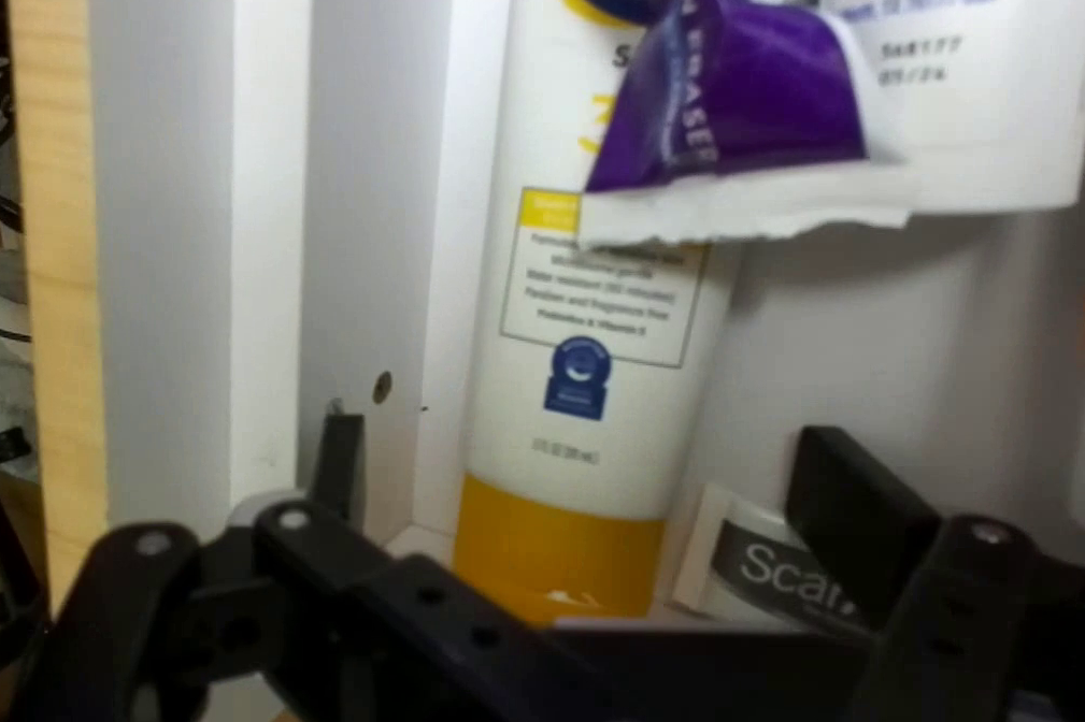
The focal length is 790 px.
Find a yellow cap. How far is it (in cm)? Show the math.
Position in the image: (556, 562)
Edge pixels: (456, 538), (653, 584)
Span in pixels = sqrt((653 - 456)^2 + (584 - 538)^2) = 202 px
Real span: about 4.5 cm
Distance = focal length * real span / span in pixels = 790 * 4.5 / 202 = 17.6 cm
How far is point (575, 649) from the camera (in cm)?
9.1
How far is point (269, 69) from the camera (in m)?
0.144
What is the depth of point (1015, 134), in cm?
11.0
